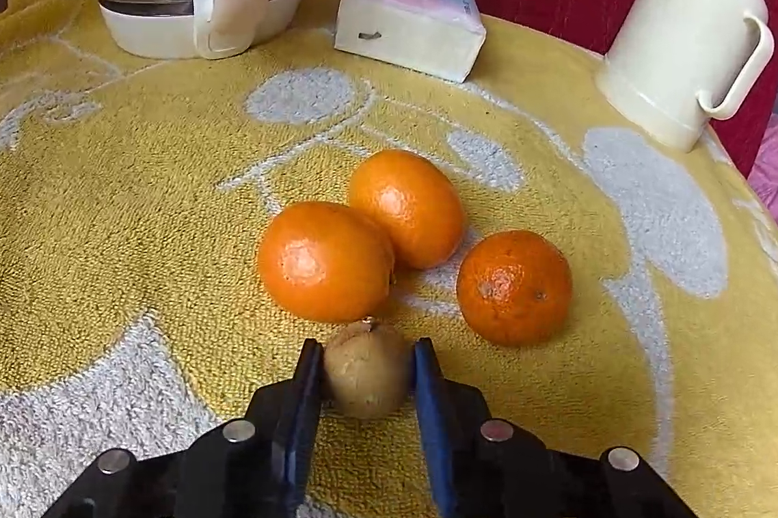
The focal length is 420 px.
Question: Looking at the gripped orange near [323, 257], would the tissue box near [426, 25] have to come closer to the camera or go farther from it to end up there?
Answer: closer

Question: Hey, can you tell me if the gripped orange near [323, 257] is wider than 6 centimetres? Return a boolean.
Answer: false

Question: With the tissue box near [426, 25] as the fixed target, is the gripped orange near [323, 257] moved down or up in the image?
Answer: up

